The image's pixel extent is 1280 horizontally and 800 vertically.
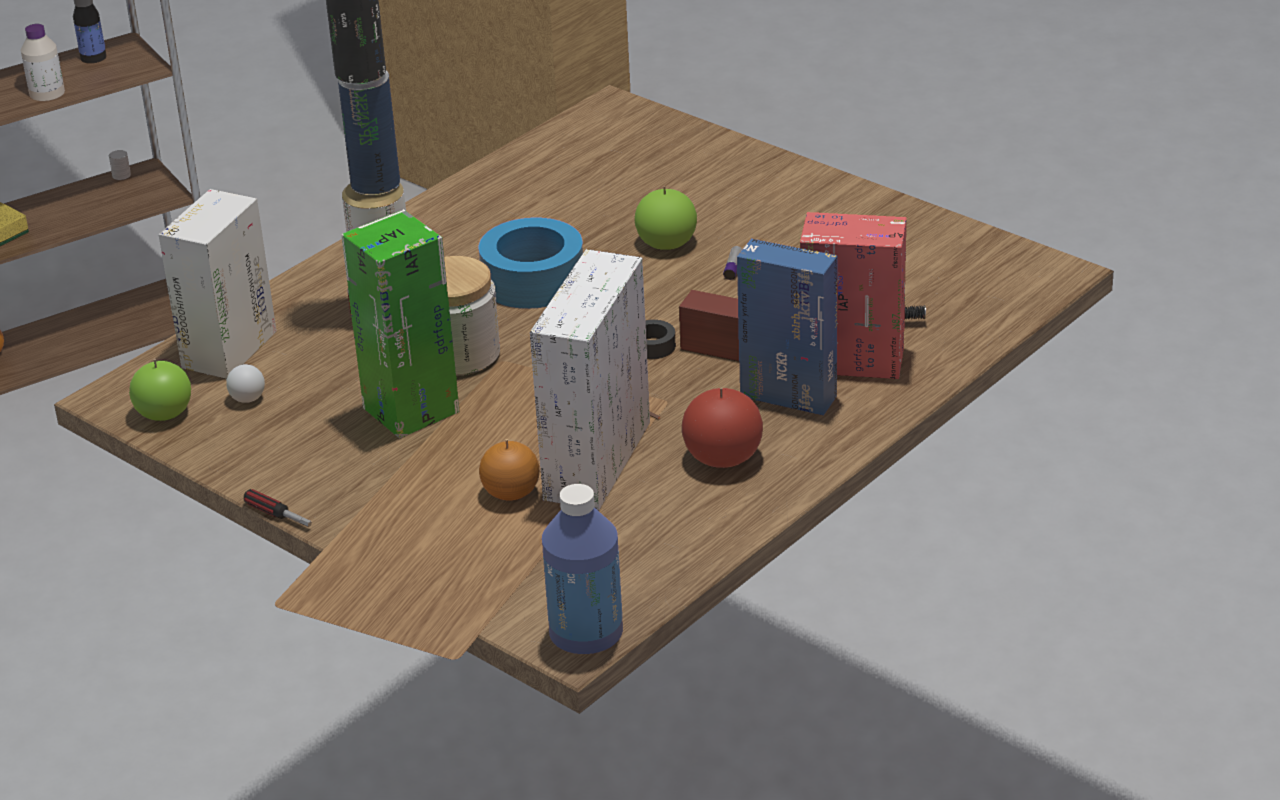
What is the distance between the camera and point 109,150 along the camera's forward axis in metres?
4.91

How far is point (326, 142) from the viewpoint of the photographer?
4896mm

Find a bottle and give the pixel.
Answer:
[582,575]

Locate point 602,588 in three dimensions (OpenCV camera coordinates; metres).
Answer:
(-0.034, 0.168, 2.269)

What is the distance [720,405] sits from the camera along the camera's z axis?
98.15 inches

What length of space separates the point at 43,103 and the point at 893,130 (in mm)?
1645

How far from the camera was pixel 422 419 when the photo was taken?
2.60 meters

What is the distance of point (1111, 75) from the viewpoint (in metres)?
4.99

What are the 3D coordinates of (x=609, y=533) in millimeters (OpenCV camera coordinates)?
(-27, 119, 2260)

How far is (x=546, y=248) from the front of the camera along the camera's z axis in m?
2.85

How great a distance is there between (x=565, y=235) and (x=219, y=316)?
40.5cm

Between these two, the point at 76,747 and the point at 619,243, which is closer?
the point at 619,243

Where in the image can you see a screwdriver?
(272,506)

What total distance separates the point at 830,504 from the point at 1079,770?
40.99 inches

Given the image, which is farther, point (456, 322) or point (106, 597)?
point (106, 597)

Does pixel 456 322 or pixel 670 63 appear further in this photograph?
pixel 670 63

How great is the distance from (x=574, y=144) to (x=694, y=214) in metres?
0.29

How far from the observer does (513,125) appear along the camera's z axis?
4.47 m

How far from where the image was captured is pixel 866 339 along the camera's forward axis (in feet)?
8.61
